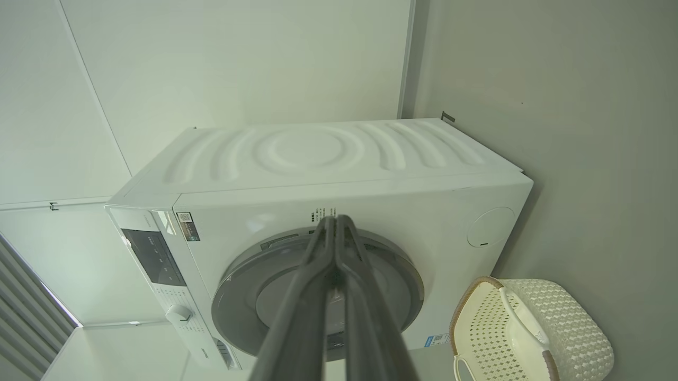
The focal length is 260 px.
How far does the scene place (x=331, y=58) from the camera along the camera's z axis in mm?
840

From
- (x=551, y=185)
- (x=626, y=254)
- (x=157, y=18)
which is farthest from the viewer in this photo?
(x=157, y=18)

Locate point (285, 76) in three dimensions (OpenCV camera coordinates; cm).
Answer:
(-17.0, -36.0, 84.5)

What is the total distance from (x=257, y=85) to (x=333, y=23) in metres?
0.30

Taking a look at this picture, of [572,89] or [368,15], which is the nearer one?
[572,89]

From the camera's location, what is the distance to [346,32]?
81.1 centimetres

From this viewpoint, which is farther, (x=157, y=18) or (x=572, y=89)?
(x=157, y=18)

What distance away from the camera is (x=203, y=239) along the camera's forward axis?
40.3cm

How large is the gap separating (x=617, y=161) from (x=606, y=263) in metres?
0.14

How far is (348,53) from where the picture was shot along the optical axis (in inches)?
33.14

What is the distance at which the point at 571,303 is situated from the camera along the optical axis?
15.77 inches

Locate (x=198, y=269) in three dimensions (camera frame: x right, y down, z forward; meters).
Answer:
(-0.231, 0.134, 0.433)

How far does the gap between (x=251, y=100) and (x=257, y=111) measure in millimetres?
38

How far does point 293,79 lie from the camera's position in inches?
33.66

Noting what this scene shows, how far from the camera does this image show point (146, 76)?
2.571 ft

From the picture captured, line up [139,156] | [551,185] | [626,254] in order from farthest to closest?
1. [139,156]
2. [551,185]
3. [626,254]

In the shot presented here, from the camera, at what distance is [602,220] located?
13.78 inches

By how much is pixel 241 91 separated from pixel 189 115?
0.19m

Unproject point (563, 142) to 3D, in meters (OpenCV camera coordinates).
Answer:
(0.344, -0.072, 0.394)

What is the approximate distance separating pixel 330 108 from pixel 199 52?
0.43 metres

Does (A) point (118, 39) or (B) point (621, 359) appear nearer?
(B) point (621, 359)

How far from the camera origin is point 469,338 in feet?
1.76

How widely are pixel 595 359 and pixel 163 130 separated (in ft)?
3.80
